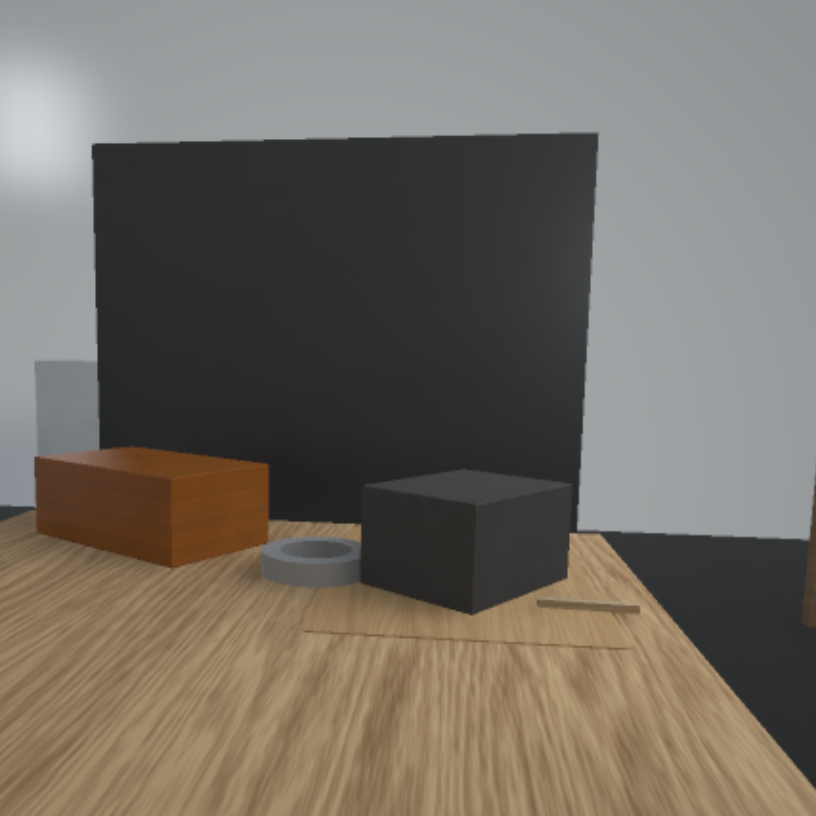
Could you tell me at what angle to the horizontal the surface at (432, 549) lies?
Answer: 90°
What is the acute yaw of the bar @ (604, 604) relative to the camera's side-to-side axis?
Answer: 6°
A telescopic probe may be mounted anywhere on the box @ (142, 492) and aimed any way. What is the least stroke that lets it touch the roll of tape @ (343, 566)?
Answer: 6.9 centimeters
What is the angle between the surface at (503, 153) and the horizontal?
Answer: 90°
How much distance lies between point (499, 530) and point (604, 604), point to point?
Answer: 11.5 centimeters
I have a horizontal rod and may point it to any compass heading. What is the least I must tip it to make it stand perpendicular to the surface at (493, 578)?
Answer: 0°
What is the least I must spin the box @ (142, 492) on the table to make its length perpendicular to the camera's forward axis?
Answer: 33°
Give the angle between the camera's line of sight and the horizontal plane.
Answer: 4°
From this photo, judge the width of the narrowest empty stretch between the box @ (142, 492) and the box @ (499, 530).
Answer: 18.8 centimeters
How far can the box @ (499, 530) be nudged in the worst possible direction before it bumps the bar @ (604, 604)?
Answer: 2.2 centimeters
